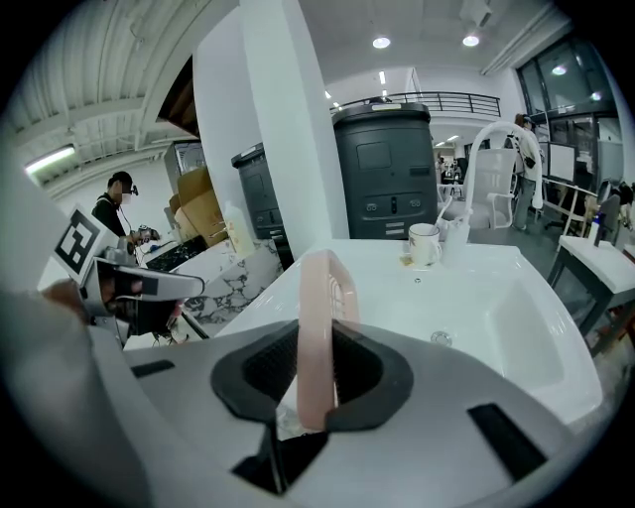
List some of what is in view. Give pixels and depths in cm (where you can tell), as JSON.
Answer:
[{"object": "white mug", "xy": [425, 243], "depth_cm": 32.3}, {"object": "curved faucet", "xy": [472, 164]}, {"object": "perforated grid", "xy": [317, 287], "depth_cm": 10.8}]

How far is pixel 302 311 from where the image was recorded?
0.339ft

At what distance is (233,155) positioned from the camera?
1084 millimetres

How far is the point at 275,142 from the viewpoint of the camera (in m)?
0.463

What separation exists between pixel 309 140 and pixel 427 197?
646 millimetres

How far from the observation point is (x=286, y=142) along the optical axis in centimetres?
44.8

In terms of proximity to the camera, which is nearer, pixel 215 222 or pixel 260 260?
pixel 260 260

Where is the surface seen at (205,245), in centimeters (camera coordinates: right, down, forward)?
(-98.7, -3.3, 114.3)

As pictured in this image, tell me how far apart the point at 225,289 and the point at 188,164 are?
1950 mm

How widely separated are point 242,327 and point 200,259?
716 millimetres

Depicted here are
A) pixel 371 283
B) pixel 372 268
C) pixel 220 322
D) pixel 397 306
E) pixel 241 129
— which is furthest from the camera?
pixel 241 129

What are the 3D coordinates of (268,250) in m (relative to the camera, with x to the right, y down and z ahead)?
(-0.229, 0.006, 0.677)

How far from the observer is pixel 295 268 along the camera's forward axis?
17.38 inches

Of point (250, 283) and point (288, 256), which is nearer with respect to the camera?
point (250, 283)

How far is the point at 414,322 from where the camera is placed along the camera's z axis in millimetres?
231

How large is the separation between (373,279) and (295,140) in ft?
1.640

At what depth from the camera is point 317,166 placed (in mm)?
453

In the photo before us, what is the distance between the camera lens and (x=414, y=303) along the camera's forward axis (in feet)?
0.896
